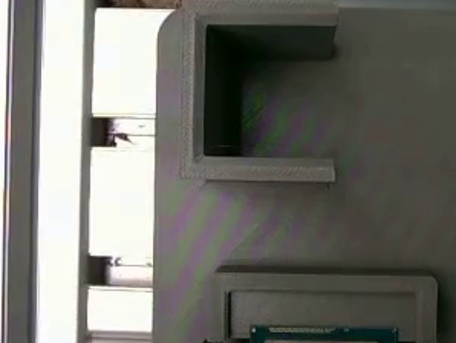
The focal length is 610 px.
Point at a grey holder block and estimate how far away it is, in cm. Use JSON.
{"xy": [400, 300], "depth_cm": 15.6}
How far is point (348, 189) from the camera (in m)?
0.166
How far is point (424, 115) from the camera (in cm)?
16.5
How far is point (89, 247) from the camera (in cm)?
17.6
